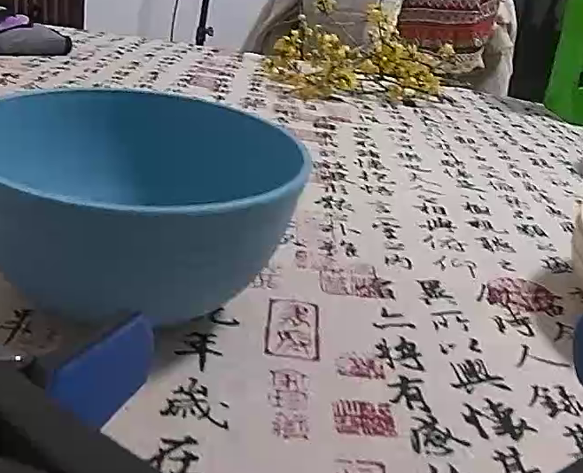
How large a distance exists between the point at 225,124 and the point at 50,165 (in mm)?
92

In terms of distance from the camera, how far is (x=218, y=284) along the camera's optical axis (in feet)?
0.808

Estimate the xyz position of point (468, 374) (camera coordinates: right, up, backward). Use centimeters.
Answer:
(7.6, -6.2, -28.1)

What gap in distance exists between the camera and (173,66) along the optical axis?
76.2cm

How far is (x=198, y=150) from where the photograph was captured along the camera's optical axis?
1.111ft

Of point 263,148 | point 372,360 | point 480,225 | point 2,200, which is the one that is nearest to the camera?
point 2,200

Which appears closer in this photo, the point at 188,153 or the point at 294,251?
the point at 188,153

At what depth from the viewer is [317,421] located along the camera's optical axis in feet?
0.791

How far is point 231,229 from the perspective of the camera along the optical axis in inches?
9.00

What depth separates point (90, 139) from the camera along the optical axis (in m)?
0.335

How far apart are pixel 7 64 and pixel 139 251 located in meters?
0.545

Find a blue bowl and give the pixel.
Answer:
(130, 200)

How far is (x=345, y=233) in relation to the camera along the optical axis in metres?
0.400

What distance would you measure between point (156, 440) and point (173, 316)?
0.049 meters

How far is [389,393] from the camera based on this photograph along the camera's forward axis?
26.1 centimetres

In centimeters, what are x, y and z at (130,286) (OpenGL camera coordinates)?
(-5.6, -1.8, -22.7)

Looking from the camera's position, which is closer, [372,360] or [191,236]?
[191,236]

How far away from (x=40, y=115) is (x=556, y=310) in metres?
0.290
